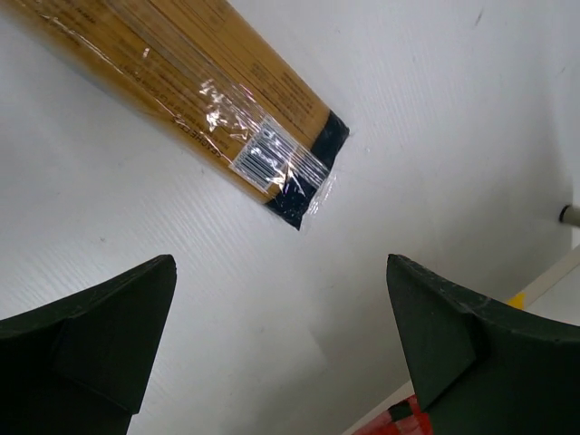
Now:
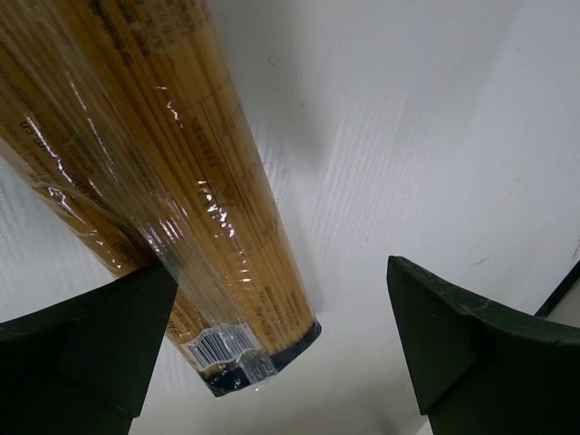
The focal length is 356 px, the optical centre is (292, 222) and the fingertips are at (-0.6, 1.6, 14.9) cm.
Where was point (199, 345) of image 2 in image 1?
[245, 163]
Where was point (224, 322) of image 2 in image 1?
[253, 122]
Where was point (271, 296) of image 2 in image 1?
[263, 74]
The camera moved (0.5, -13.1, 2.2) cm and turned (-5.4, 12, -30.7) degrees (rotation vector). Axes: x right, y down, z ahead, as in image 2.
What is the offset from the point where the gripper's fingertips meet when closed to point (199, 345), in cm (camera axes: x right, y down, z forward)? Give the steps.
In image 1: (245, 163)
Lens distortion: small
Corrected for the turn = (245, 163) rotated by (5.4, -12, 30.7) degrees = (217, 89)
Disparity in y = 89 − 345 = -256 px
Pixels from centre = 89 − 222 = -133 px
Depth = (focal length × move down − pixels from centre × move ahead) / disparity = (356 × (-13.1) − (-133) × 2.2) / (-256) = (-4663.6 − (-292.6)) / (-256) = -4371 / (-256) = 17.1 cm
Right of the camera = (x − centre x) × depth / focal length = (199 − 292) × 17.1 / 356 = -4.5 cm
Down from the camera = (y − centre y) × depth / focal length = (345 − 222) × 17.1 / 356 = 5.9 cm
From the fingertips = (right, down, depth) − fingertips = (-4.5, 5.9, 17.1) − (-0.6, 1.6, 14.9) = (-3.9, 4.3, 2.2) cm
Between the fingers? no
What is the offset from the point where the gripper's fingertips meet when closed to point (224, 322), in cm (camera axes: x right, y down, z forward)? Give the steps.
In image 1: (253, 122)
Lens distortion: small
Corrected for the turn = (253, 122) rotated by (5.4, -12, 30.7) degrees = (246, 56)
Disparity in y = 56 − 322 = -266 px
Pixels from centre = 56 − 222 = -166 px
Depth = (focal length × move down − pixels from centre × move ahead) / disparity = (356 × (-13.1) − (-166) × 2.2) / (-266) = (-4663.6 − (-365.2)) / (-266) = -4298.4 / (-266) = 16.2 cm
Right of the camera = (x − centre x) × depth / focal length = (224 − 292) × 16.2 / 356 = -3.1 cm
Down from the camera = (y − centre y) × depth / focal length = (322 − 222) × 16.2 / 356 = 4.6 cm
From the fingertips = (right, down, depth) − fingertips = (-3.1, 4.6, 16.2) − (-0.6, 1.6, 14.9) = (-2.5, 3.0, 1.3) cm
Between the fingers? no
